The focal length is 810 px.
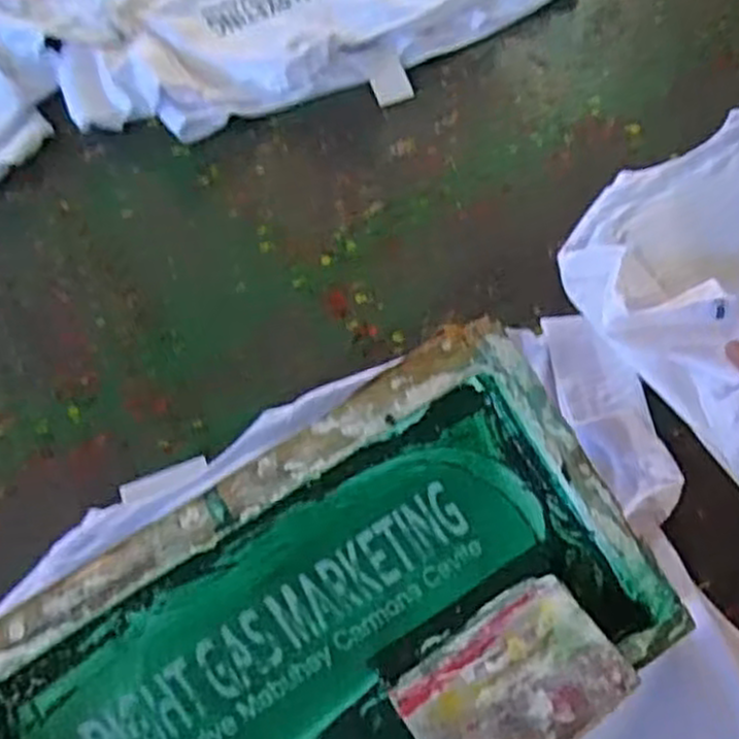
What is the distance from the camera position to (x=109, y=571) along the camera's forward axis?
1.495 ft

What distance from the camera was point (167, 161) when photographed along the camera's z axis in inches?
34.18

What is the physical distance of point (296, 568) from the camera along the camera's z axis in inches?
19.82

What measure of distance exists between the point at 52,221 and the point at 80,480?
0.942 ft

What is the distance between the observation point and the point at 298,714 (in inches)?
19.33

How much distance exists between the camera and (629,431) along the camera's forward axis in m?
0.601

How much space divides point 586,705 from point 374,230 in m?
0.481

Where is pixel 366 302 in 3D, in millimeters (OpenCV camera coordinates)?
(-1, -58, 730)

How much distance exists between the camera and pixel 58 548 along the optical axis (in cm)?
63.4

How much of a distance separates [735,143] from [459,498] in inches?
18.77

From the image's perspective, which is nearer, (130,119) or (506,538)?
(506,538)

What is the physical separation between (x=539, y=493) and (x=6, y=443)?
1.455 feet

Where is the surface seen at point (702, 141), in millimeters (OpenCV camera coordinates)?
(323, -221, 770)

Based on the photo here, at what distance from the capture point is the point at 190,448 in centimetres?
67.6

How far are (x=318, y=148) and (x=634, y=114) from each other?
1.062 feet

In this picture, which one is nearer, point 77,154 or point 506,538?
point 506,538

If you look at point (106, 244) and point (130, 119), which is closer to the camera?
point (106, 244)

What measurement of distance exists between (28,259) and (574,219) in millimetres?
510

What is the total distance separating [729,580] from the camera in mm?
548

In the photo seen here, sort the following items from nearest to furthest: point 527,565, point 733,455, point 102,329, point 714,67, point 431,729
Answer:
point 431,729 < point 527,565 < point 733,455 < point 102,329 < point 714,67

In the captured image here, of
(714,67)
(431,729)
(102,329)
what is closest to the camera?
(431,729)

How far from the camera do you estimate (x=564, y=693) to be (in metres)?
0.450

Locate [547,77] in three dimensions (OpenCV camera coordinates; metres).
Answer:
(0.190, -0.307, 0.864)
